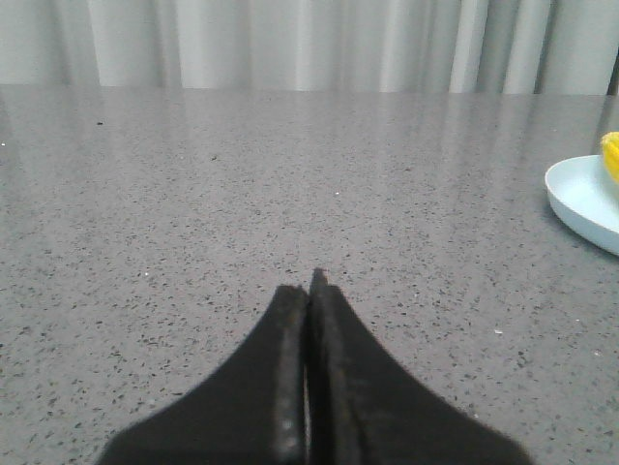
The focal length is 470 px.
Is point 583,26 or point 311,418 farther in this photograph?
point 583,26

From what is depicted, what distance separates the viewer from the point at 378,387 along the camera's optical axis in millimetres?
74

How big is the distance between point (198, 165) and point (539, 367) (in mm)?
317

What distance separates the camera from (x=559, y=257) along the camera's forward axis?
295mm

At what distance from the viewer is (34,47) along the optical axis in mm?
716

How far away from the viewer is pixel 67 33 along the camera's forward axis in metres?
0.716

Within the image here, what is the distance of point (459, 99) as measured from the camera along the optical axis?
0.694 meters

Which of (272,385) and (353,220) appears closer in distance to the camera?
(272,385)

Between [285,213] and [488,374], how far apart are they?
7.08 inches

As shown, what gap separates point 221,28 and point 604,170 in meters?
0.533

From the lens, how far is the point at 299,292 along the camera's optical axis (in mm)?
114

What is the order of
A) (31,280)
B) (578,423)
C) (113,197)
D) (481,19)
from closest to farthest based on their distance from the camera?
(578,423), (31,280), (113,197), (481,19)

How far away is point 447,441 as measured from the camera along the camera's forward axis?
0.197ft

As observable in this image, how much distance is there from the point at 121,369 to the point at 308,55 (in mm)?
594

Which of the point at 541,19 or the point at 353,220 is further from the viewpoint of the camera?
the point at 541,19

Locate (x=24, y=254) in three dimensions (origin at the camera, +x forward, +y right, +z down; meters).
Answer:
(0.287, -0.172, 0.026)

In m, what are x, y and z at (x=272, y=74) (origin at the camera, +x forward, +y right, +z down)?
(0.730, -0.058, -0.210)

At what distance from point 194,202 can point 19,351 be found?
164 millimetres

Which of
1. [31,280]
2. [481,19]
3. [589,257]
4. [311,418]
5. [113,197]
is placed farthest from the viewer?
[481,19]

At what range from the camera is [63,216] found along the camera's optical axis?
33.4cm

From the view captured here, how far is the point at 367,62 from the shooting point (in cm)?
72.9

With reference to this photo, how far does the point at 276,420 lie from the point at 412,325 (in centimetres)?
18.2

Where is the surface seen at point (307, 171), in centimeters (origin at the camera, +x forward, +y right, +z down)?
(41.9, -0.3, -3.5)
